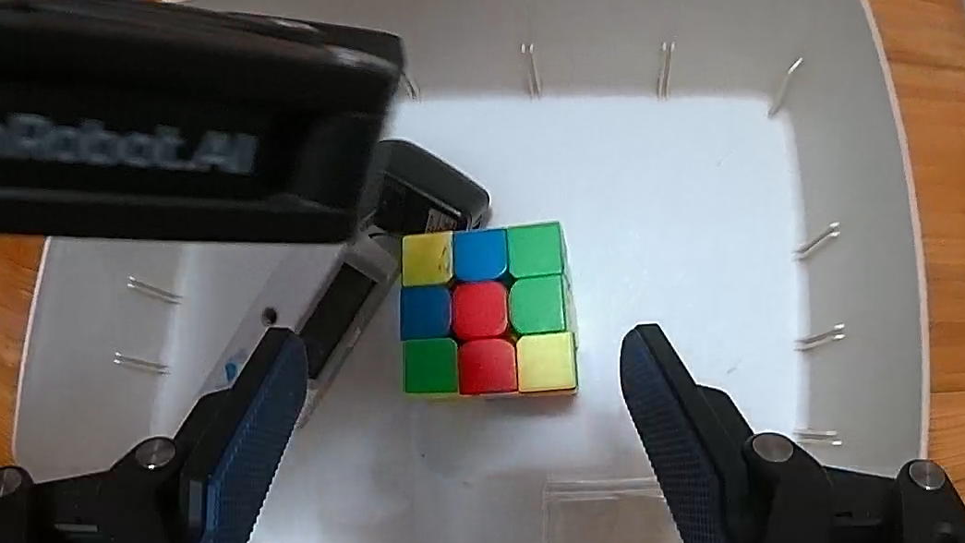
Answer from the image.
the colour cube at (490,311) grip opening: 0.05 m.
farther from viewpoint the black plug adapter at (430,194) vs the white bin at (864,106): The black plug adapter.
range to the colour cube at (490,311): 0.17 m.
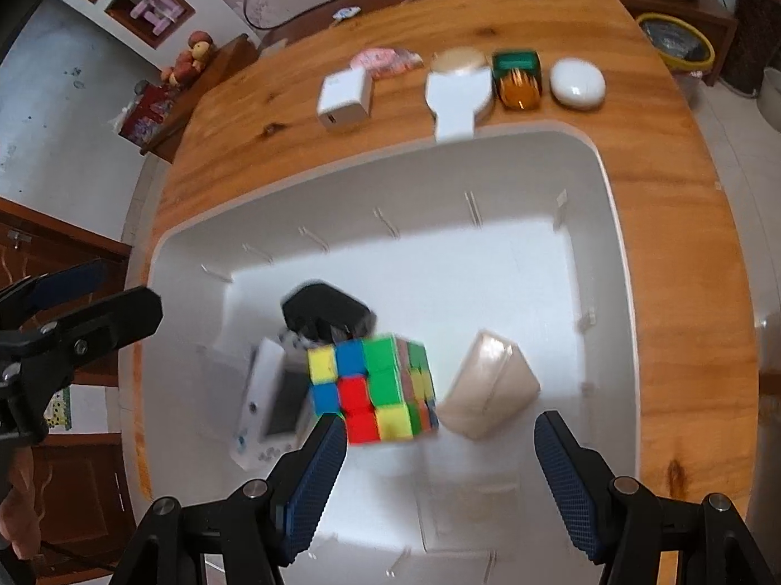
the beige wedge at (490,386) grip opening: 0.04 m.
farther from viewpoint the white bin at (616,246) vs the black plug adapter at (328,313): The black plug adapter.
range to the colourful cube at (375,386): 0.17 m.
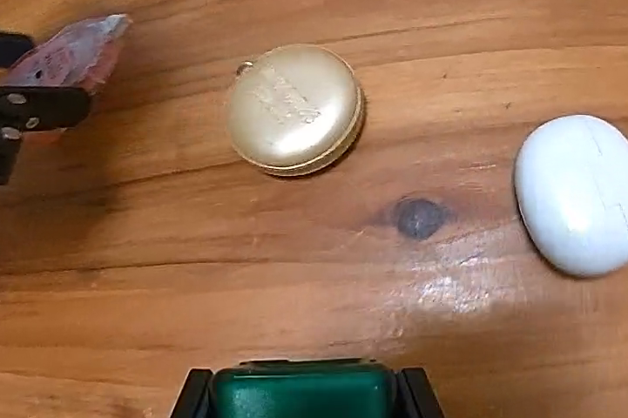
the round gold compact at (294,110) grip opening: 0.05 m.
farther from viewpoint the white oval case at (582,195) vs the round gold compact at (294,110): The round gold compact.
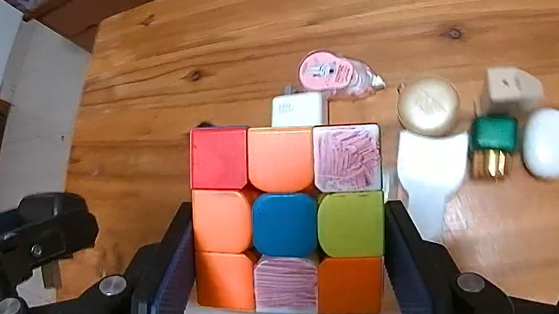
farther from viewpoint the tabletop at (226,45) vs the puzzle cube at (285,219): The tabletop.
